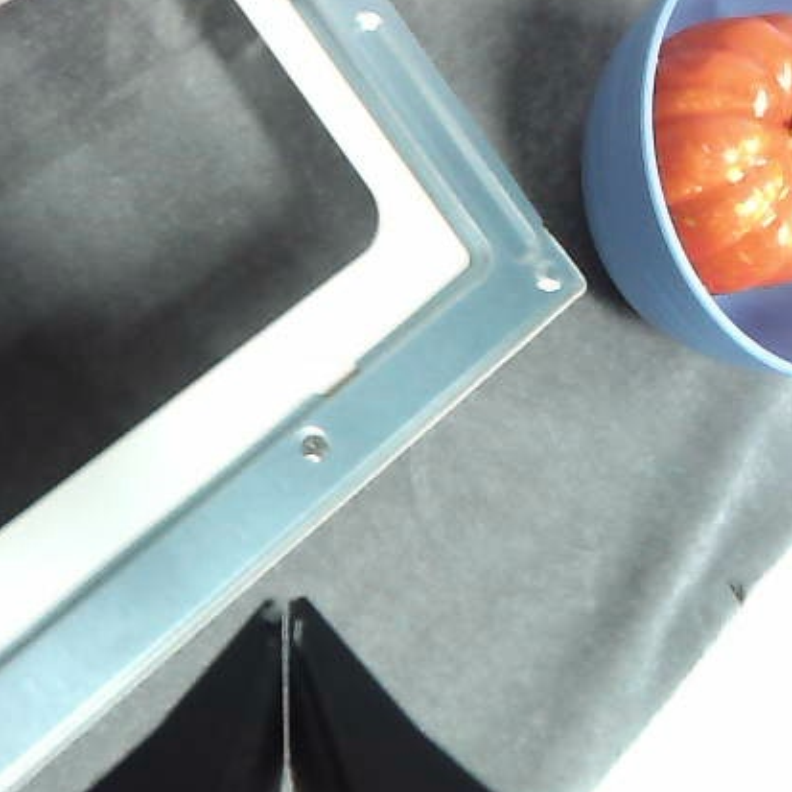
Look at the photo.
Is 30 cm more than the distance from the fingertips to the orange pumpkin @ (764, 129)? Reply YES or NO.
YES
